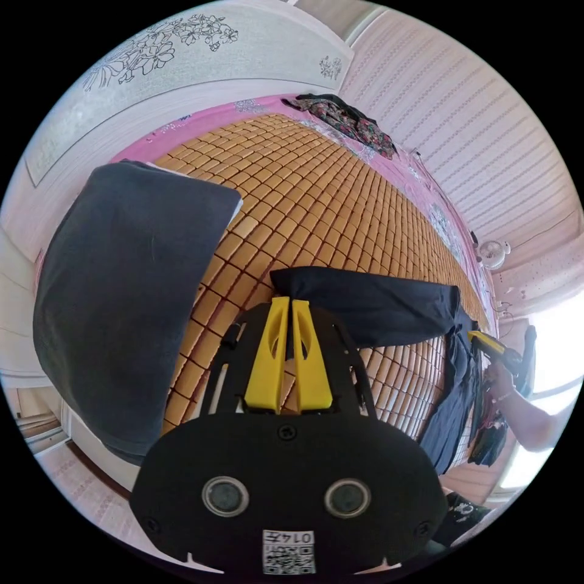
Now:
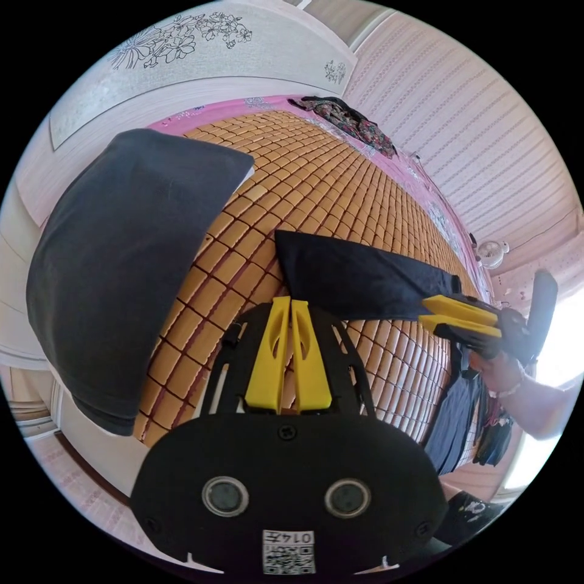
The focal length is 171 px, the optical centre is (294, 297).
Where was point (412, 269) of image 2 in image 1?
[409, 291]
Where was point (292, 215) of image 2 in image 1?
[284, 250]
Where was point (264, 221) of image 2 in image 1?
[256, 261]
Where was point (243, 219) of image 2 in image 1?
[233, 262]
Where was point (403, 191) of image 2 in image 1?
[403, 197]
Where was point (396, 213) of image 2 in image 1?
[395, 227]
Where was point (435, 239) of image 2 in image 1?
[435, 249]
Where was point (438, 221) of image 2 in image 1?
[439, 225]
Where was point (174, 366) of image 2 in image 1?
[184, 411]
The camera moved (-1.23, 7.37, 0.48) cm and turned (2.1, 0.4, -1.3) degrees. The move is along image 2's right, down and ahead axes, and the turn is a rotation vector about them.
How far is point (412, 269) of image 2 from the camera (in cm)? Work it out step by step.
Match in image 1: (409, 291)
Lens distortion: too large to triangulate
Estimated depth ≈ 35.7 cm
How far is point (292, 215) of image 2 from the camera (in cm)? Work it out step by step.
Match in image 1: (284, 250)
Lens distortion: too large to triangulate
Estimated depth ≈ 27.4 cm
